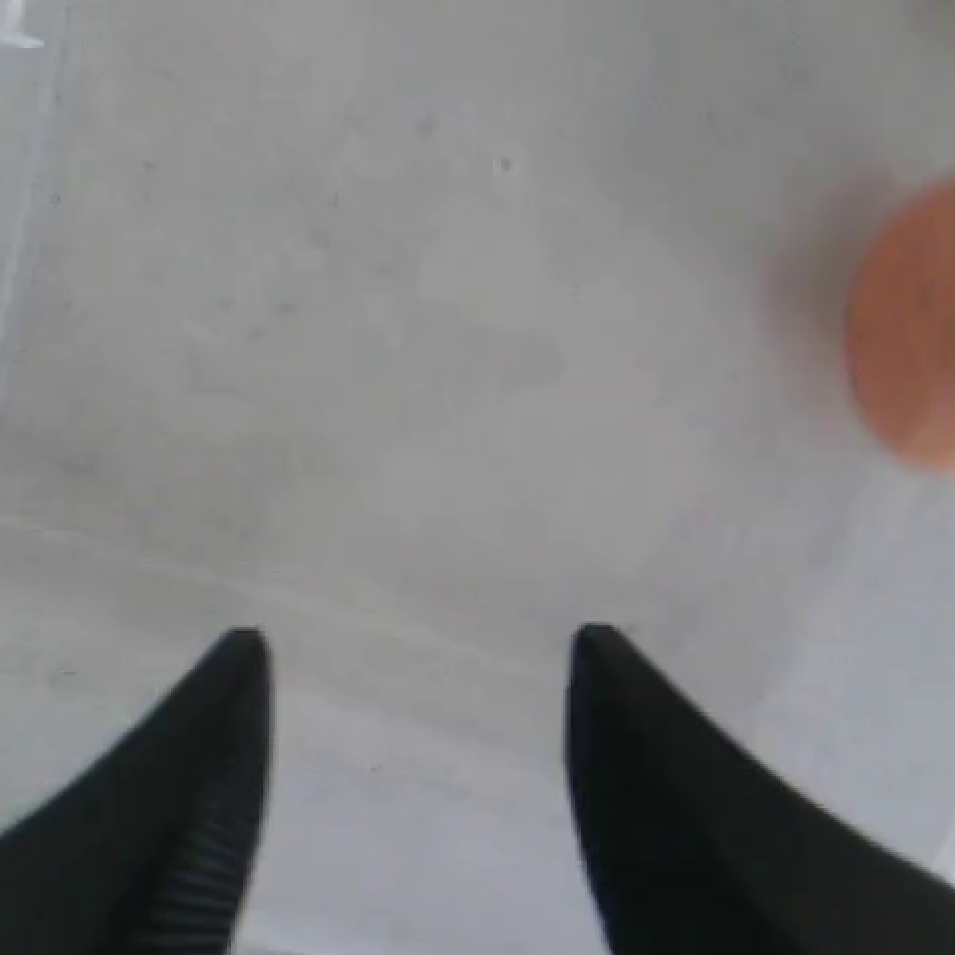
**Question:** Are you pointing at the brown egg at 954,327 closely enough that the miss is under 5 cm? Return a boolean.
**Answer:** False

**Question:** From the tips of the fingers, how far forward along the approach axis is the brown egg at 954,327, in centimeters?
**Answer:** 8.8 cm along the approach axis.

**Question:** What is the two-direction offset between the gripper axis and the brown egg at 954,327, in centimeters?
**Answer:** It's 10.6 cm right and 2.4 cm up.

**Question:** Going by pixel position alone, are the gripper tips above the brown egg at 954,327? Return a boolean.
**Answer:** False.

